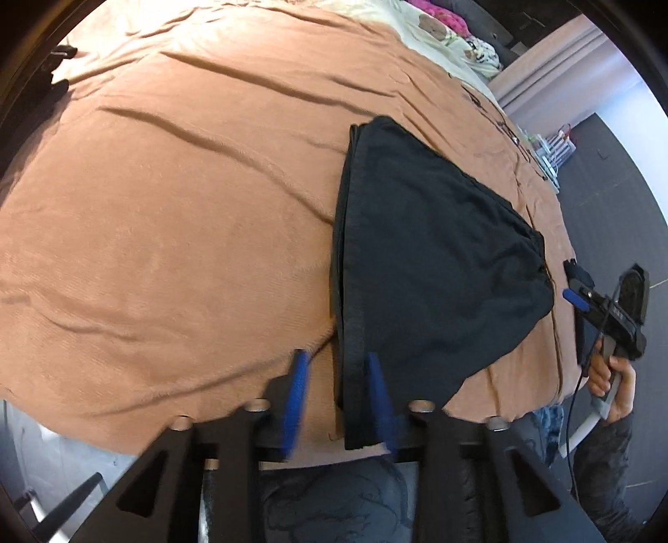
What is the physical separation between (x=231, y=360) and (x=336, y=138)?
21.8 centimetres

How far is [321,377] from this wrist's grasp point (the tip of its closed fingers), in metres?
0.024

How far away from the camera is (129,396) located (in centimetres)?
9.0

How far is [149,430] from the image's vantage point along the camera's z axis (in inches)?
3.62

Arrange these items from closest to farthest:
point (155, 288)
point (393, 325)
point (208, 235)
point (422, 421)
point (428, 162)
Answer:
point (422, 421) < point (155, 288) < point (208, 235) < point (393, 325) < point (428, 162)

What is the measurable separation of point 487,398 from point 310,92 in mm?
366

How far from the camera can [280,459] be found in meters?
0.060

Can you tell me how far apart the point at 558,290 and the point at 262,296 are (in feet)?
1.898

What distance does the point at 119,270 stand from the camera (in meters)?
0.104

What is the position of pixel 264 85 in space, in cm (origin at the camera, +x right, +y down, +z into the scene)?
(-7.7, -21.9, 20.5)

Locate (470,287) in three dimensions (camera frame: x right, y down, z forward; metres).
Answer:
(0.130, -0.002, 0.227)

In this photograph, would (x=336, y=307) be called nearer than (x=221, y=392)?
No

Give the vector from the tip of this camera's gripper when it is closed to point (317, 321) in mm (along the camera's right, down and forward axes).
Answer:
(-11, -15, 28)

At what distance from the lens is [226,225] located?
15.0 centimetres

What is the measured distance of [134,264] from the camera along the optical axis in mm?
110

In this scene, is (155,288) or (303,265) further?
(303,265)

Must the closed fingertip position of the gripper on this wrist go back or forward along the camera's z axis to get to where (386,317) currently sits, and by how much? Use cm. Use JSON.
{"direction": "forward", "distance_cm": 4.1}

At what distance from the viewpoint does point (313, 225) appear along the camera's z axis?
17.9 centimetres

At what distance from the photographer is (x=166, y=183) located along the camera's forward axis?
13.5cm

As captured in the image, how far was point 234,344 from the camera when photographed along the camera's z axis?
0.132m

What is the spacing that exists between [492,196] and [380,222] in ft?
0.721

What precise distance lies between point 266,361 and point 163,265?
81mm

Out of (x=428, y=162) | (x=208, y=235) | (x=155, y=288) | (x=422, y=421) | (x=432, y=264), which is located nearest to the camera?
(x=422, y=421)

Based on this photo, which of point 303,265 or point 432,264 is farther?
point 432,264

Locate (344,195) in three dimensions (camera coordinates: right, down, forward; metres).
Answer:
(0.006, -0.070, 0.183)

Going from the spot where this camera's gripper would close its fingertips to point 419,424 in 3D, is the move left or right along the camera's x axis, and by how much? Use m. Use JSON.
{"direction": "right", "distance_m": 0.026}

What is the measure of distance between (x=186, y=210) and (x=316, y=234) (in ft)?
0.298
